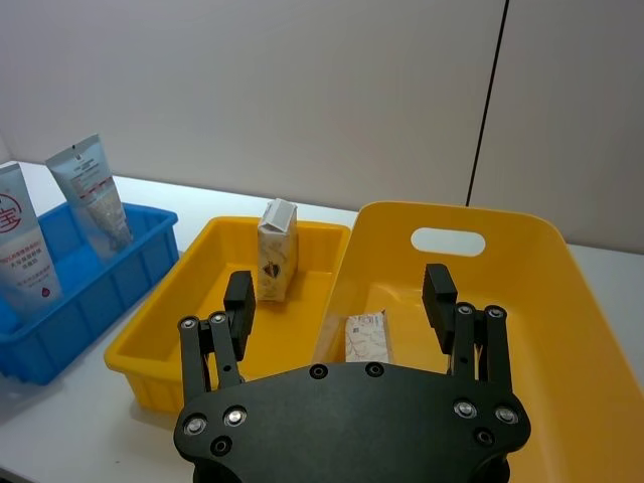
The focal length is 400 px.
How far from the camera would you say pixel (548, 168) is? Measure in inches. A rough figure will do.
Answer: 22
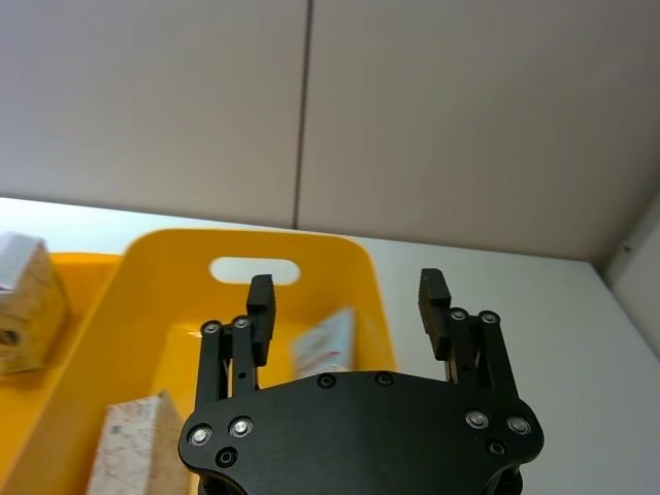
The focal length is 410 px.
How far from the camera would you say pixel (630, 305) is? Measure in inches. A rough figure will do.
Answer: 21
